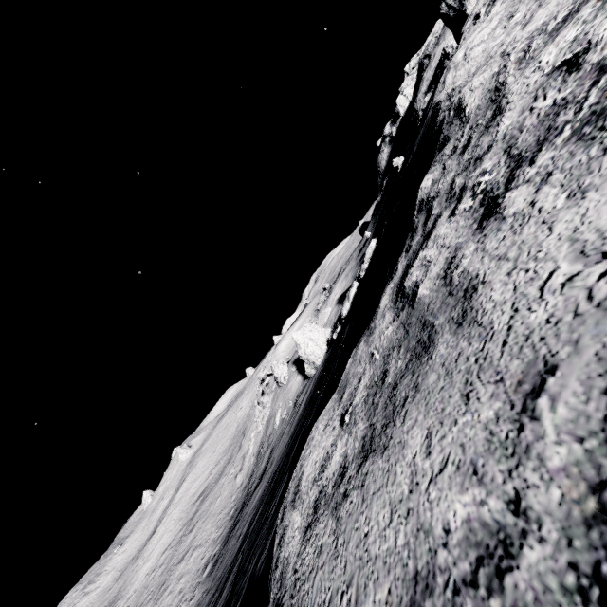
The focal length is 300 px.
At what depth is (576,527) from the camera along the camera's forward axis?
0.93m

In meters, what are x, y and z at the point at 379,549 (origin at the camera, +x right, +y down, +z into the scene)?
(0.41, 1.34, 1.65)

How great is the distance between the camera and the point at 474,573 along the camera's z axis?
1.11 meters

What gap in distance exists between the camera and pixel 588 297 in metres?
1.23

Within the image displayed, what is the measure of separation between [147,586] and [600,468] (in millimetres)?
45684

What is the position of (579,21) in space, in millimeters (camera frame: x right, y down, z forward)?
(2059, -2108, 2268)

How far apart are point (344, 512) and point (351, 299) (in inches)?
511

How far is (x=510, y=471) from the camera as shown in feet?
3.93

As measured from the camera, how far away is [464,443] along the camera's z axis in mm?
1465

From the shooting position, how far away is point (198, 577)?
73.5ft

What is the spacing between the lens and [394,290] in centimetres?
353

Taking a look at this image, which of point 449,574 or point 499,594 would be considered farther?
point 449,574

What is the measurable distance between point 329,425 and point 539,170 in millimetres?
2897

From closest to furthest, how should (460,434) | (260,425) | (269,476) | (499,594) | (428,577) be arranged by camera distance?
(499,594) < (428,577) < (460,434) < (269,476) < (260,425)

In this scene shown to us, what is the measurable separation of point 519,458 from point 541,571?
36cm

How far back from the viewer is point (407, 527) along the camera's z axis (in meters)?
1.54

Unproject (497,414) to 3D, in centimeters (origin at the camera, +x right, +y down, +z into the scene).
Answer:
(87, 50, 137)

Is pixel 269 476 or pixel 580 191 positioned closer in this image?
pixel 580 191

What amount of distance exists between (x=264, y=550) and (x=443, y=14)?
1420cm

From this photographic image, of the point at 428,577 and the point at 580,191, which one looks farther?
the point at 580,191

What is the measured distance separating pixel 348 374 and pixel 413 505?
7.01ft

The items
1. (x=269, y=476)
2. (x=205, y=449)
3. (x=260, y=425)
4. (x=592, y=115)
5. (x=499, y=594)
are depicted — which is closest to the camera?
(x=499, y=594)

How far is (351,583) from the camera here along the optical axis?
173 cm
